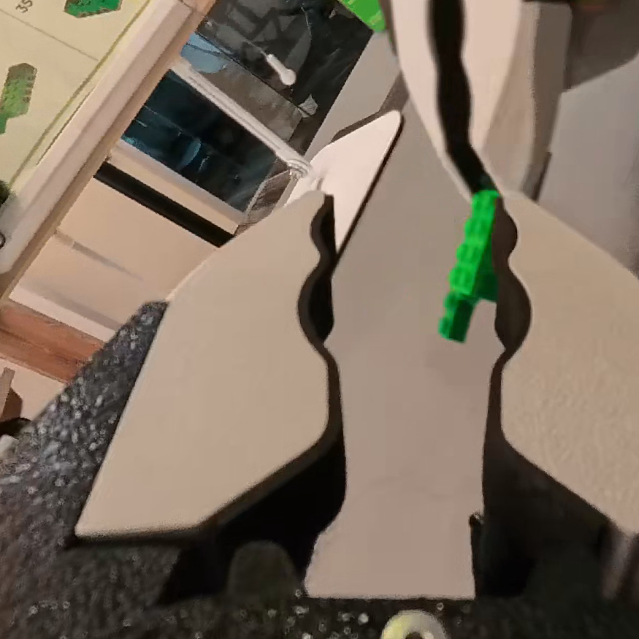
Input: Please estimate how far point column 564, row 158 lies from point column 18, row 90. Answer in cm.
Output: ~32 centimeters
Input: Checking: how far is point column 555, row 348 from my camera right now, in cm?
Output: ~8 centimeters
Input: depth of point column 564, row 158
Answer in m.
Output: ~0.22 meters
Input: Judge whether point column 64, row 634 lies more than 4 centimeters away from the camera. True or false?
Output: True
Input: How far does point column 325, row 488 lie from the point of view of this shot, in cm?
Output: ~8 centimeters
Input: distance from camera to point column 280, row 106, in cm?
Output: ~355 centimeters
